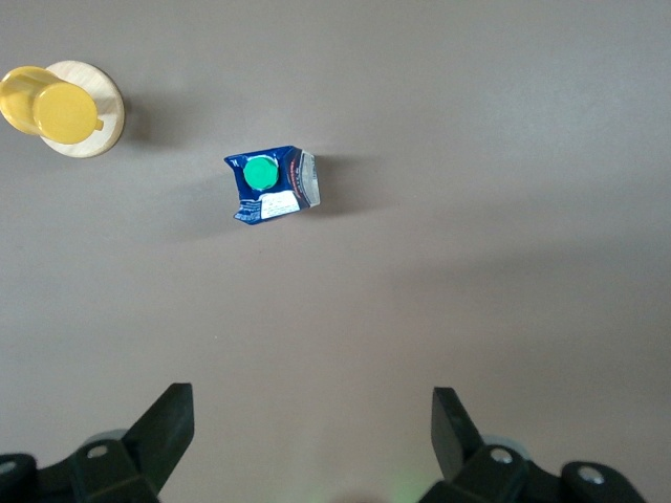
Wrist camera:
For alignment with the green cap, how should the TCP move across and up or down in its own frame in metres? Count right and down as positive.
(-0.063, -0.121)
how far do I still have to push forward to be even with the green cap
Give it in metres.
0.237
